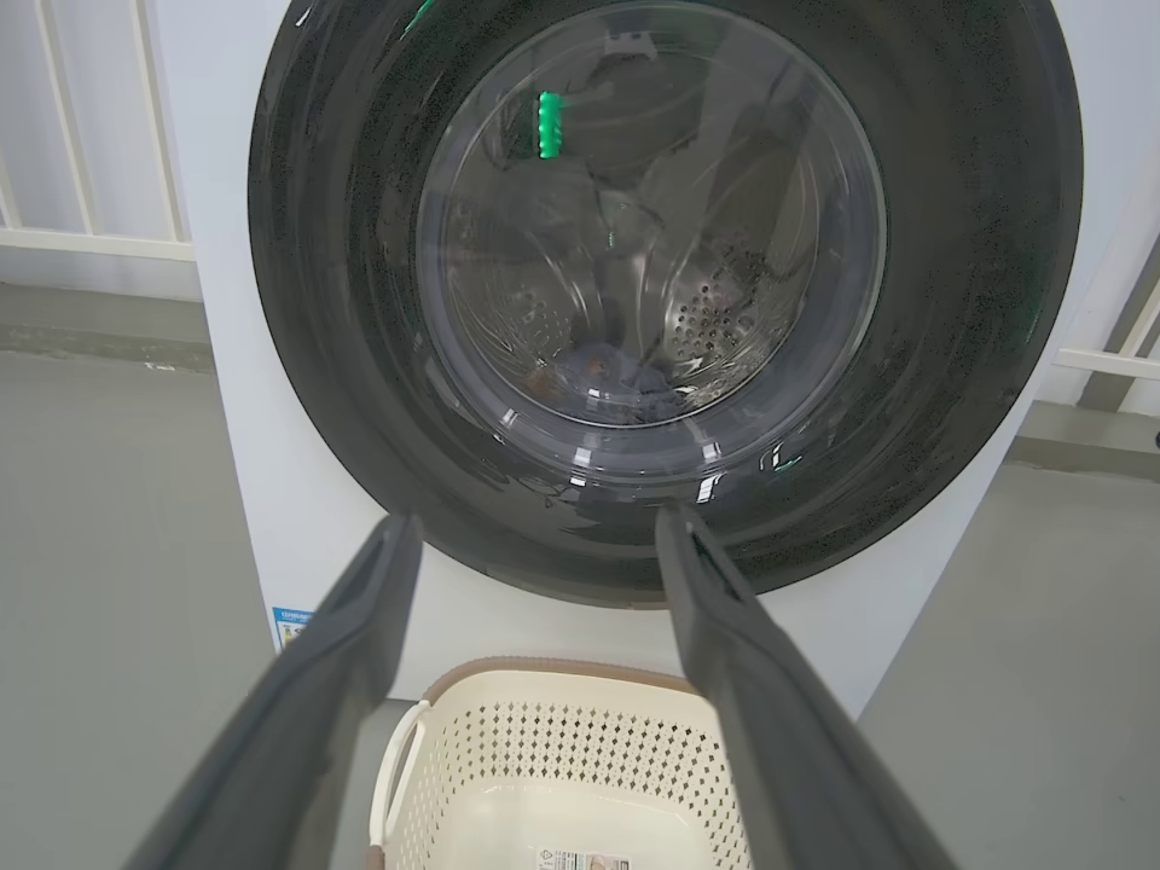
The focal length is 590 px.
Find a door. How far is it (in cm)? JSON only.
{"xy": [340, 302], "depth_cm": 35.9}
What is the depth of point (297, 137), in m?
0.313
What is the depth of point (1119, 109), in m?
0.304
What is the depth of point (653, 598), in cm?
43.1
